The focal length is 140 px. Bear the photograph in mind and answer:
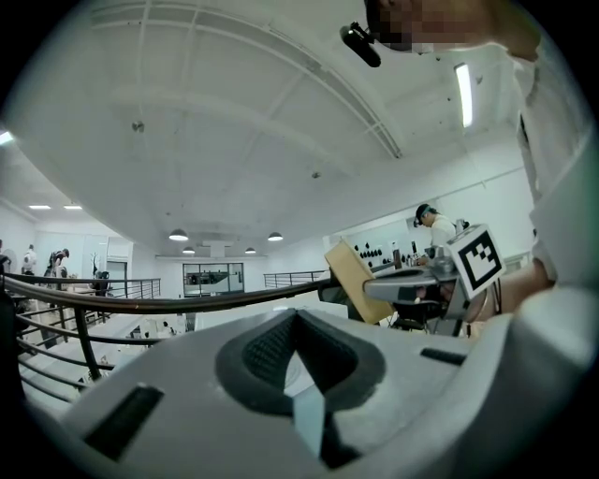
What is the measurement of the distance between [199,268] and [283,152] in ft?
19.075

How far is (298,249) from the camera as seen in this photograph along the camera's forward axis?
5848 millimetres

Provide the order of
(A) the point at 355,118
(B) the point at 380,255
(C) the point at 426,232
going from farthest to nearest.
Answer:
(B) the point at 380,255 > (C) the point at 426,232 > (A) the point at 355,118

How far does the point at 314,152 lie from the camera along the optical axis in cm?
277.8

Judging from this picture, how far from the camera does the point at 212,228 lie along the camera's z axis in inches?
213.20

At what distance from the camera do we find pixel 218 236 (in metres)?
5.942

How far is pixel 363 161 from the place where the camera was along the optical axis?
3264 millimetres

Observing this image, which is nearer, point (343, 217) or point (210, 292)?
point (343, 217)

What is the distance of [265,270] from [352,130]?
597.9cm

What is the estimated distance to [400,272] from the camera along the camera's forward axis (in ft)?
0.659

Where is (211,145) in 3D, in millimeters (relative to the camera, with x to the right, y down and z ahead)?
(-1732, -1865, 2241)

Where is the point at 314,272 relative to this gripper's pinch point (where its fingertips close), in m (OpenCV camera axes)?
(0.591, 1.230, 5.136)

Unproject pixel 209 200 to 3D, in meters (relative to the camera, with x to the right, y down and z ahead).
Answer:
(-2.789, -1.192, 3.871)

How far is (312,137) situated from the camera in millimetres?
2484

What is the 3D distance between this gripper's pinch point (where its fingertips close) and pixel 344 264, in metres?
0.142

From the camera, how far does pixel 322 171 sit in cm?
358.5

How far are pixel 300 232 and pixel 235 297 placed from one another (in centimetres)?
470.6

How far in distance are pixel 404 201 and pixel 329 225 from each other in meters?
2.277

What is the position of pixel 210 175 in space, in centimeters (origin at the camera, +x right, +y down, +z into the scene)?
(-220.1, -157.7, 298.3)

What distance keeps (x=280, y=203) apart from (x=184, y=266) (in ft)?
16.664

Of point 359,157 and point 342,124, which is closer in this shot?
point 342,124

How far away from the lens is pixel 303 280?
5.558 meters

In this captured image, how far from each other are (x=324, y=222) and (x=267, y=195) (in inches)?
80.20

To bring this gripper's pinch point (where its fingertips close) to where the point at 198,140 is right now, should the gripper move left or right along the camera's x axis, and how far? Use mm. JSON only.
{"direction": "left", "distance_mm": 1928}

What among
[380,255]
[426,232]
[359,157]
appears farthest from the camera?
[380,255]

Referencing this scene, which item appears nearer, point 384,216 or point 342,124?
point 342,124

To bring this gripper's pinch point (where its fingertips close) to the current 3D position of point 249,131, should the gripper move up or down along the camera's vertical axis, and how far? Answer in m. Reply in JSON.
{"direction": "up", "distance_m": 2.056}
